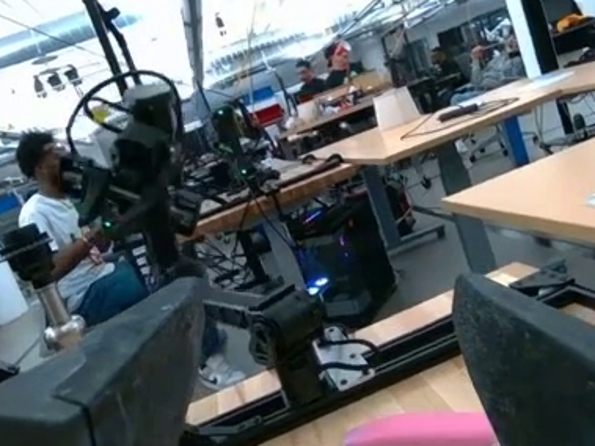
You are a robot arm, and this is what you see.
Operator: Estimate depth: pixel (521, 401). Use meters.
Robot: 0.08
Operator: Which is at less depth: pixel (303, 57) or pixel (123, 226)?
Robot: pixel (123, 226)
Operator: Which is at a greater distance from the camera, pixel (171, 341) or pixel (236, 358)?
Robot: pixel (236, 358)
